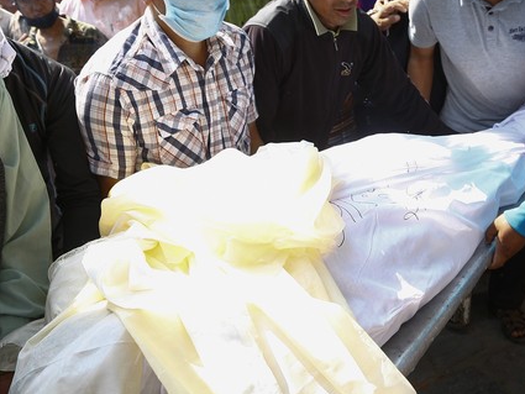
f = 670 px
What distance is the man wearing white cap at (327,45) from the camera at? 1.76 m
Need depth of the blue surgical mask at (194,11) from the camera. 1.46 m
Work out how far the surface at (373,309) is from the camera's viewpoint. 1.19 m
